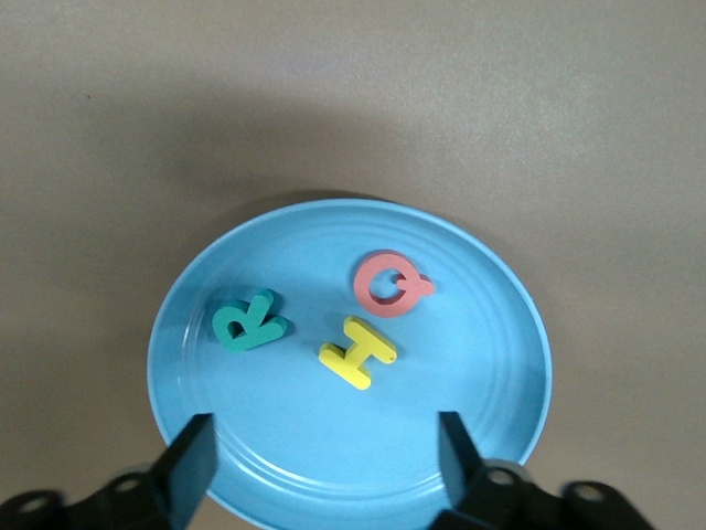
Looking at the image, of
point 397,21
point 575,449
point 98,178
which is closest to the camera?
point 397,21

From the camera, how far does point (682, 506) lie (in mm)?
254

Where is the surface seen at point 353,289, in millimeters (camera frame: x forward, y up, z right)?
(210, -11, -1)

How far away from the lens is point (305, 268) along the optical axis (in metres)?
0.207

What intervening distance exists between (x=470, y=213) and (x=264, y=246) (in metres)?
0.098

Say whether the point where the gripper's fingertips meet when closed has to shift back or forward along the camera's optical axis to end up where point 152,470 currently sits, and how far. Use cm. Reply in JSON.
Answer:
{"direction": "back", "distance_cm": 4.9}

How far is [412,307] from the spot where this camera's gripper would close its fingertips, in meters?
0.071

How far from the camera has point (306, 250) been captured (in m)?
0.203

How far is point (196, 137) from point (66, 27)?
0.068 meters

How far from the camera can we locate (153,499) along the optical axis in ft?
0.331

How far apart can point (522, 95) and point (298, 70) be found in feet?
0.322

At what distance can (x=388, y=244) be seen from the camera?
0.201 metres

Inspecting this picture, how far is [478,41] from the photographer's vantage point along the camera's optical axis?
0.179m

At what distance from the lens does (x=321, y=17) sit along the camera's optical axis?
178 millimetres

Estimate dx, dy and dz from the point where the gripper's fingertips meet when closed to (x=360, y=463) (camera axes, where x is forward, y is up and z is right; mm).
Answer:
(78, -52, 13)

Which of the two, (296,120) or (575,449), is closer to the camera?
(296,120)

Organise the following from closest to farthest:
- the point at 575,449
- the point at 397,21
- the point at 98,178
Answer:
1. the point at 397,21
2. the point at 98,178
3. the point at 575,449

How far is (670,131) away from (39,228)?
30.0cm

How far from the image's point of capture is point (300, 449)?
0.789 feet

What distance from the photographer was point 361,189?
0.200m

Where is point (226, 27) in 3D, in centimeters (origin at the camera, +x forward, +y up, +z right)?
(18.0, 10.2, -5.5)

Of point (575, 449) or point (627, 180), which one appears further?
point (575, 449)

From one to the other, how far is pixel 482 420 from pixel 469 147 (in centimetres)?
14.1

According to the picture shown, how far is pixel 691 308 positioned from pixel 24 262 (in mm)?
339

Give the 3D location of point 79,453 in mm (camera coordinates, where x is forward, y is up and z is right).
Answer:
(252, -111, -165)

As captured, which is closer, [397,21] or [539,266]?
[397,21]

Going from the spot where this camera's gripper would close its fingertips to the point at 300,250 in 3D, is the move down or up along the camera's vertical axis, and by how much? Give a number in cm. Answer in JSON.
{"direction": "up", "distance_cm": 6.8}
